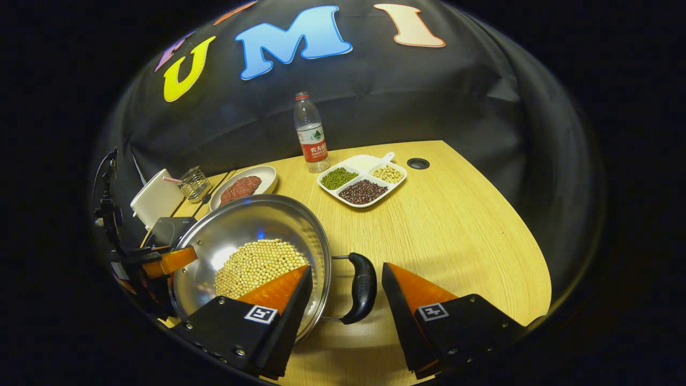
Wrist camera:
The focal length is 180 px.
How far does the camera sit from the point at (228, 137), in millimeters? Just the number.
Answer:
468
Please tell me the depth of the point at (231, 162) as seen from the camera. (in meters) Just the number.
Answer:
0.539
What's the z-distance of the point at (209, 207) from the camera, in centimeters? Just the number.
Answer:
33.2
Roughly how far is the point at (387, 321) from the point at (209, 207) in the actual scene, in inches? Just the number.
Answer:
17.7
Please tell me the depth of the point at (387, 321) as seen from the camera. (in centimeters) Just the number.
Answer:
13.8
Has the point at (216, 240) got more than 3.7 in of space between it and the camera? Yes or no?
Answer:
Yes
